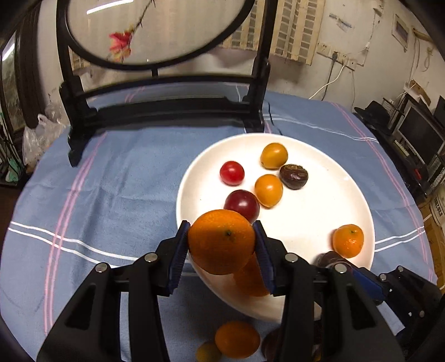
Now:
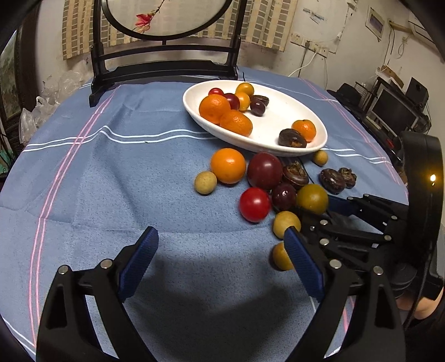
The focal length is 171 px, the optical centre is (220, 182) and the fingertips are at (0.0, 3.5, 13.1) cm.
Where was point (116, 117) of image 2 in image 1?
[92, 215]
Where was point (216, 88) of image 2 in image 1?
[232, 162]
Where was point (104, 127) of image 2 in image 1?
[78, 240]
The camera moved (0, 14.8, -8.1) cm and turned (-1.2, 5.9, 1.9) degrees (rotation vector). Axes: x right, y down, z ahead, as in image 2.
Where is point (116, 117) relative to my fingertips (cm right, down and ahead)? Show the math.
In image 1: (92, 215)
Lens distortion: too large to triangulate
Depth by eye ≈ 22.7 cm
Right of the camera ≈ -17.1 cm
Down from the camera ≈ -10.7 cm
From the fingertips = (right, down, depth) − fingertips = (-17.1, -10.7, 22.7) − (0.0, 3.5, 13.1) = (-17.1, -14.2, 9.6) cm
Between the fingers? no
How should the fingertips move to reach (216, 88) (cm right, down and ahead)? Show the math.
In image 1: (232, 162)
Lens distortion: too large to triangulate
Depth by eye ≈ 28.7 cm
Right of the camera ≈ -0.8 cm
Down from the camera ≈ -17.8 cm
From the fingertips = (right, down, depth) − fingertips = (-0.8, -17.8, 28.7) − (0.0, 3.5, 13.1) = (-0.8, -21.3, 15.6) cm
Between the fingers? no
